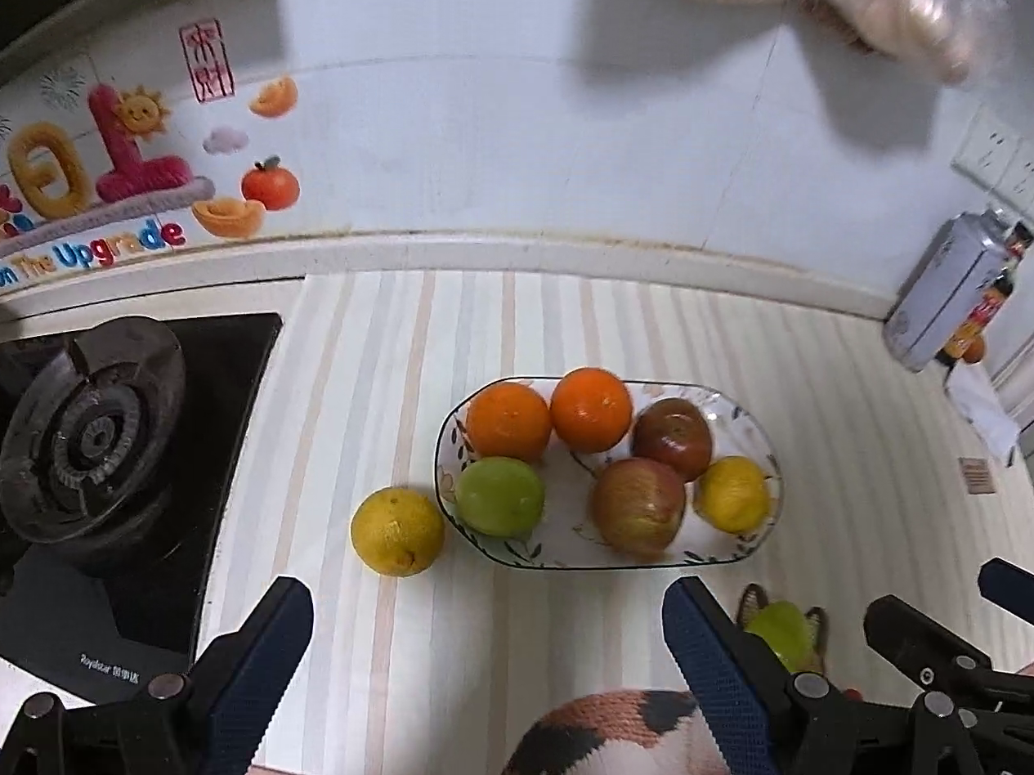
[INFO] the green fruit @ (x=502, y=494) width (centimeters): 5.7
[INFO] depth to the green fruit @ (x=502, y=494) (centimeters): 32.0
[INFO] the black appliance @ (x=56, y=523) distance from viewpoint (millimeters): 321
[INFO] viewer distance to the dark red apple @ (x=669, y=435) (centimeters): 34.1
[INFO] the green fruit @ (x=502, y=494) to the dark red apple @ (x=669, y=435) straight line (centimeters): 12.8
